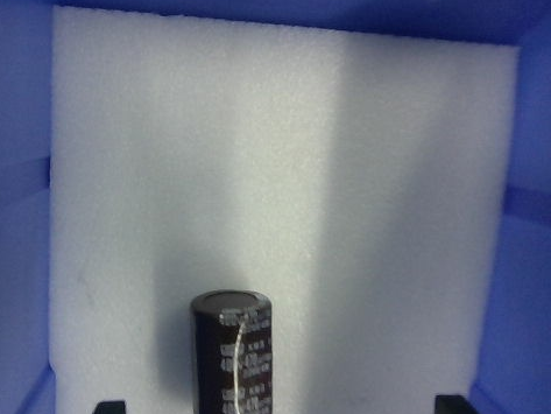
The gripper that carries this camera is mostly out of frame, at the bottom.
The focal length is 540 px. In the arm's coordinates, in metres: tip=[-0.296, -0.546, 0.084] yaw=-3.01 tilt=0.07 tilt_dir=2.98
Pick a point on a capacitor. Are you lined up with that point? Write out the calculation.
Capacitor: at (232, 346)
Where the gripper would land: (263, 360)
Error right in the image ≈ -0.012 m
Error up in the image ≈ 0.007 m
Image right, in the arm's axes = (cos(yaw), sin(yaw)) = (cos(-3.01), sin(-3.01)) = (-0.991, -0.131)
Image up, in the arm's axes = (-sin(yaw), cos(yaw)) = (0.131, -0.991)
Move = error right × image right + error up × image up = -0.012 × (-0.991, -0.131) + 0.007 × (0.131, -0.991) = (0.013, -0.005) m
Goal = tip + move = (-0.296, -0.546) + (0.013, -0.005) = (-0.283, -0.551) m
Length of the move = √(0.013² + (-0.005)²) = 0.014 m
Lined up (within 0.02 m)? 0.014 < 0.02, so yes
